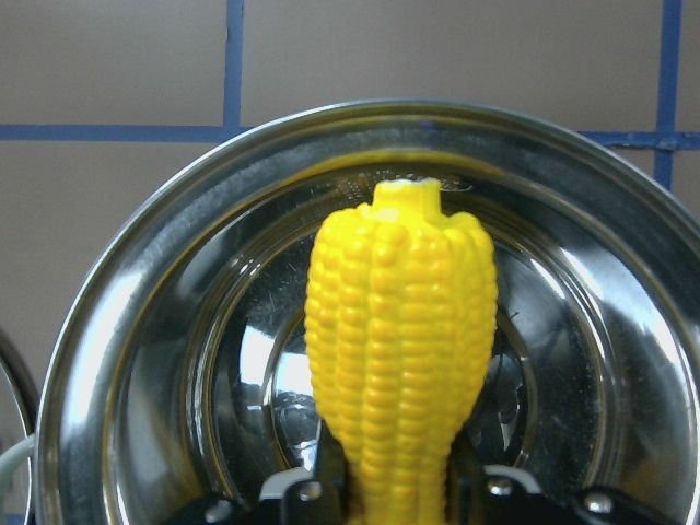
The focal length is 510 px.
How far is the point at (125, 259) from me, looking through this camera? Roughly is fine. I'd estimate 7 in.
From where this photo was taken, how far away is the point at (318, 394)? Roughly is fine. Maybe 5 in.
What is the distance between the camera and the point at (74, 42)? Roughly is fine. Close to 12 in.
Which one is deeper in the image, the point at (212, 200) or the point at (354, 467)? It would be the point at (212, 200).
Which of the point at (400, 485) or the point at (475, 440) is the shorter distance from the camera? The point at (400, 485) is nearer.
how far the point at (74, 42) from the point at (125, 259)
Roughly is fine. About 8 in apart.
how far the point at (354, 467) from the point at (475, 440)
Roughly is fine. About 5 in.
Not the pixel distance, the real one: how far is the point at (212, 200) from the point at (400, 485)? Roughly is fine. Straight line: 4 in.
